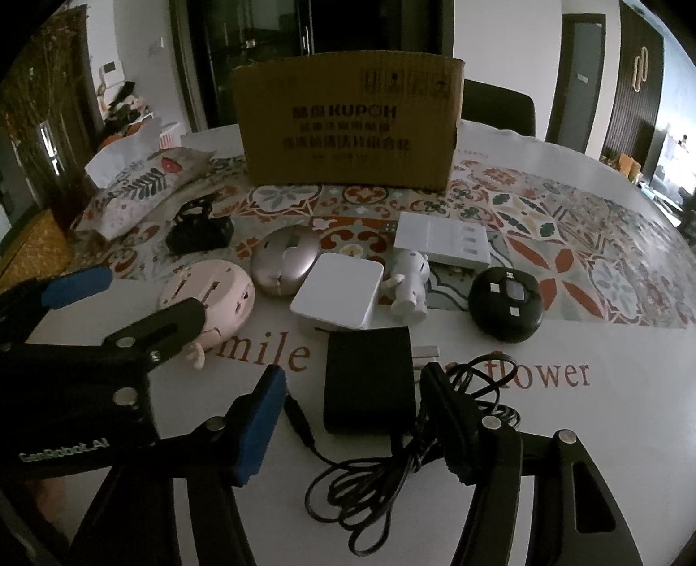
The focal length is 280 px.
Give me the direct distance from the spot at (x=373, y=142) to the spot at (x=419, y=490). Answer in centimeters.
approximately 28.3 centimeters
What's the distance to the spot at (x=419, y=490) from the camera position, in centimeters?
approximately 10.3 centimeters
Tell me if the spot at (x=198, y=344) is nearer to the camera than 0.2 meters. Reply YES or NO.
YES
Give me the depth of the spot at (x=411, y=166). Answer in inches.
approximately 10.3 inches
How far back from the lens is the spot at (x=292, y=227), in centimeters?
approximately 19.9 centimeters
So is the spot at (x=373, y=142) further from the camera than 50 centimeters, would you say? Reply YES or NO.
NO
